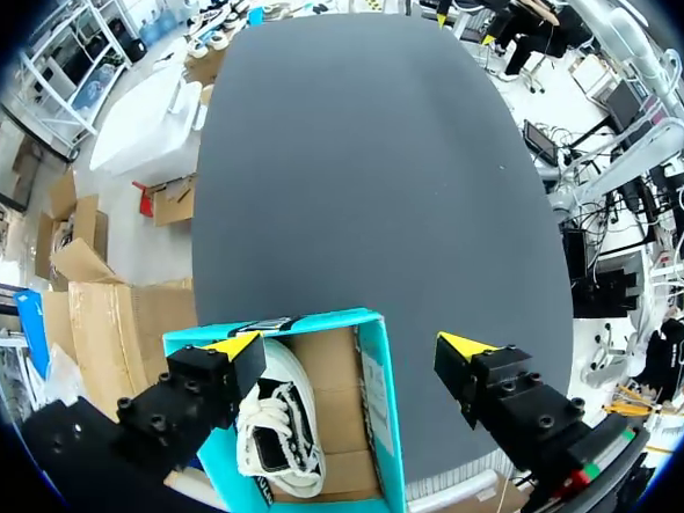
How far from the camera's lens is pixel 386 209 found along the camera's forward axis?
0.363m

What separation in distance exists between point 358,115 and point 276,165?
0.576 ft

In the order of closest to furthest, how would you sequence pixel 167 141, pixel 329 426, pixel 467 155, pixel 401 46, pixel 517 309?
pixel 329 426, pixel 517 309, pixel 467 155, pixel 401 46, pixel 167 141

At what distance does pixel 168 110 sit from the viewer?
0.470 m

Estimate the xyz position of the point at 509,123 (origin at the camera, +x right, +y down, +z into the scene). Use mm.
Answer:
(384, -307, 405)

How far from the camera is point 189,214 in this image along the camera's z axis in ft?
2.582

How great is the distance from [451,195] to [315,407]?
1.295 feet

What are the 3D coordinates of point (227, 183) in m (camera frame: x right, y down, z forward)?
(-0.195, -0.122, 0.371)

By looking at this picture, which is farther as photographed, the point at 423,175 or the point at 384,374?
the point at 423,175

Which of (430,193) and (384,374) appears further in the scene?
(430,193)

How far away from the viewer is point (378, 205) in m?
0.364

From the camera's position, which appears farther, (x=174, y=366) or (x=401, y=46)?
(x=401, y=46)

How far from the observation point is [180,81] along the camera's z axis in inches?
19.24

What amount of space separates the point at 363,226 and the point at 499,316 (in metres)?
0.272

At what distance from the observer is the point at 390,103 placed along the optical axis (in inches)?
15.75

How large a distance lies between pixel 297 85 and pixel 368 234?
350 mm

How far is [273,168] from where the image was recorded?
37.5 centimetres

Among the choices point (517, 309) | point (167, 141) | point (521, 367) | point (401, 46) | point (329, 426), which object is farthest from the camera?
point (167, 141)

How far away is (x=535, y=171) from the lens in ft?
1.261

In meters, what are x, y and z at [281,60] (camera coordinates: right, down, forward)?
(-0.149, -0.457, 0.426)

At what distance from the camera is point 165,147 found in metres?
0.548

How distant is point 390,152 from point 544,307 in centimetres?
41.0

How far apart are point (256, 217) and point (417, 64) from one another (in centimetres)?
50.6
